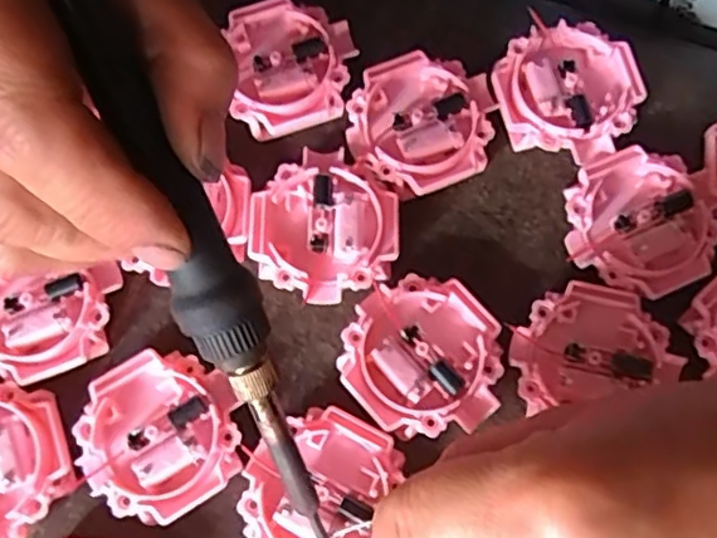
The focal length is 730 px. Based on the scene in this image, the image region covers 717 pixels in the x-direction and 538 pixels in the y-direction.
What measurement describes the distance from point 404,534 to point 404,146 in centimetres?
14.3

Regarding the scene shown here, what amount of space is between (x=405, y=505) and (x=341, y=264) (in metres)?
0.103

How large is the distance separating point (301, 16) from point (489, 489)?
196mm

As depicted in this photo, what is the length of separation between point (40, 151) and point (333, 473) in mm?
140

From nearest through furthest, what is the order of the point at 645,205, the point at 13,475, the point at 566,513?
1. the point at 566,513
2. the point at 13,475
3. the point at 645,205

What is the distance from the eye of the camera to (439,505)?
16.1 centimetres

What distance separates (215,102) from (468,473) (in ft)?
0.343

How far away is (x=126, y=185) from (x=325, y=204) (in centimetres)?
10.7

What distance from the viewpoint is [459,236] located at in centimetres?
26.9

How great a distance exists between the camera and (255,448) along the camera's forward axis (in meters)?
0.238

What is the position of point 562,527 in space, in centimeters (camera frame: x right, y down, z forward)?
(4.0, 5.0, 14.0)

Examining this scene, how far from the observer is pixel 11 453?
233 millimetres

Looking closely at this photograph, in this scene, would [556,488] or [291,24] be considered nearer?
[556,488]

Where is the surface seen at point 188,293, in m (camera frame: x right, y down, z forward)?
(-0.043, 0.006, 0.183)

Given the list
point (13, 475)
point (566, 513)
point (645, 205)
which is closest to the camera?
point (566, 513)

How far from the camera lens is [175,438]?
235 mm

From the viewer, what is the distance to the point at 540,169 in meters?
0.273

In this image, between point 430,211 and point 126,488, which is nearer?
point 126,488

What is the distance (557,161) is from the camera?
0.272 meters

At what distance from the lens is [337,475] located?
236mm

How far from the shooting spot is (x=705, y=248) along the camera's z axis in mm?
250

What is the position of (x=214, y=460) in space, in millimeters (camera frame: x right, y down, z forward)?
(-46, 62, 234)

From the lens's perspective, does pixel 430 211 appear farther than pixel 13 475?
Yes
